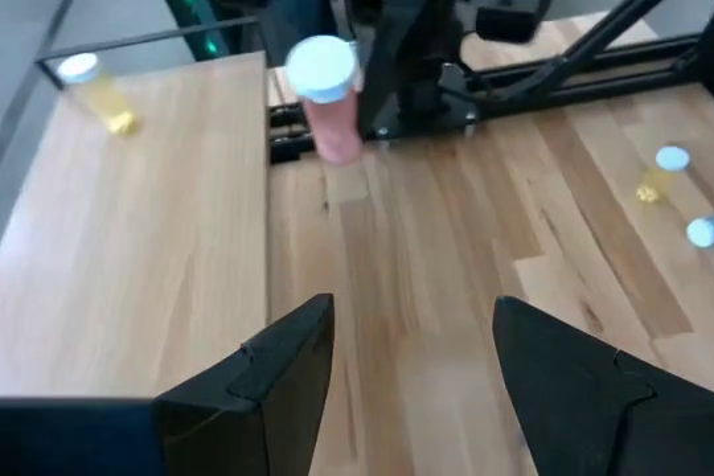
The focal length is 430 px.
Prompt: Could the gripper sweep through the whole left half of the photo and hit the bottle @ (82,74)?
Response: Yes

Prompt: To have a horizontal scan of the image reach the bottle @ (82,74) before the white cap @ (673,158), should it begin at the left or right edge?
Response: Left

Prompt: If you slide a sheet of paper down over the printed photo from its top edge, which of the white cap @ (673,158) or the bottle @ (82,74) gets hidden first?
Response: The bottle

